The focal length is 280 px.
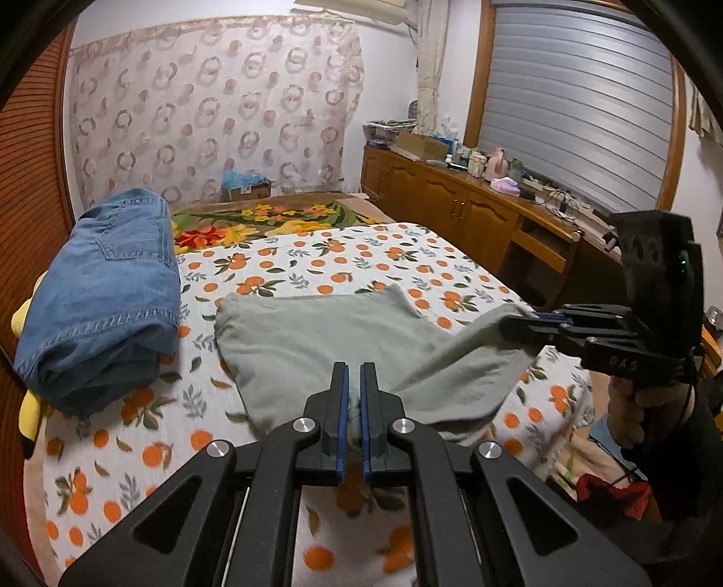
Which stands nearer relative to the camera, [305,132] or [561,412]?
[561,412]

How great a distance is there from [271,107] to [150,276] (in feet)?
6.43

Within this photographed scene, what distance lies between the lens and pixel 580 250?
0.61 meters

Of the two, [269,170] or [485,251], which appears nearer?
[485,251]

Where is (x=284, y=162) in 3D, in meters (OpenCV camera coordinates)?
(-0.527, -1.068, 1.868)

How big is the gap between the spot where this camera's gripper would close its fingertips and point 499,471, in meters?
0.09

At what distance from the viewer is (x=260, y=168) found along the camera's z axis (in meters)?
1.81

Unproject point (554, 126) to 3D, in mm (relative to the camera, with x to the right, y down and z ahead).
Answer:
(1171, -1043, 1056)

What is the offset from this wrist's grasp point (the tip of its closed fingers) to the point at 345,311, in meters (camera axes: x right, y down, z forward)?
(-0.010, -0.026, 0.175)

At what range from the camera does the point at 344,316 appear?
0.985 feet

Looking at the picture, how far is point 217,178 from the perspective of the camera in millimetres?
1699

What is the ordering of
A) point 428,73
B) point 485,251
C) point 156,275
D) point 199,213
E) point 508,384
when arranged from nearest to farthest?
point 508,384 → point 156,275 → point 199,213 → point 485,251 → point 428,73

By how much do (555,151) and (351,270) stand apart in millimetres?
1617

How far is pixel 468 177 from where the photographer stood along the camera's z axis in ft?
4.85

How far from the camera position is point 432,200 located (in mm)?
1613

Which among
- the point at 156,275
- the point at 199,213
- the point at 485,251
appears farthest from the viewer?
the point at 485,251

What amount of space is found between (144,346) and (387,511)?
231mm

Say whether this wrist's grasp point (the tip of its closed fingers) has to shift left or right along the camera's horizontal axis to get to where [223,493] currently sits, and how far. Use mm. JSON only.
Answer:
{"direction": "left", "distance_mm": 32}

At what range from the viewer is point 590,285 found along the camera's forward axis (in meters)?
0.60

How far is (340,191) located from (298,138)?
59.3cm

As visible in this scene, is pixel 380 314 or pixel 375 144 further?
pixel 375 144

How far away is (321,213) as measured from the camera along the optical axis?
1.30 m

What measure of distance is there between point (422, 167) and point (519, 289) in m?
0.98

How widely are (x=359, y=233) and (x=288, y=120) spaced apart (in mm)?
1755

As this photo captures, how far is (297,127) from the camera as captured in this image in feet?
5.69

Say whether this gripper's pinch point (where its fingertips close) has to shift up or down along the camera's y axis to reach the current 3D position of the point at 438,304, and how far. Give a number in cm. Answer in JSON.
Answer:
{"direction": "up", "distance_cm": 3.4}

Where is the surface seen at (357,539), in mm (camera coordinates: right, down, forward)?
(2, 163, 141)
